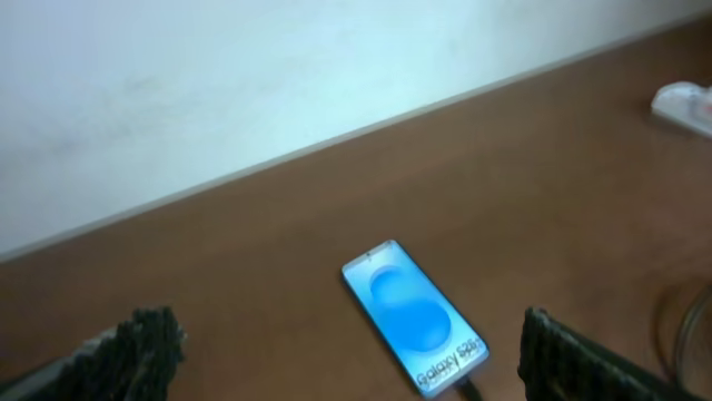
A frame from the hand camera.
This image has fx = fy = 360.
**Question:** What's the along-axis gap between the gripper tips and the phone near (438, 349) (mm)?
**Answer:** 164

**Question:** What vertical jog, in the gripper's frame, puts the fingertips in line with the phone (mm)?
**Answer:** down: 193

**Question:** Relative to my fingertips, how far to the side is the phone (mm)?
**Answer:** right: 75

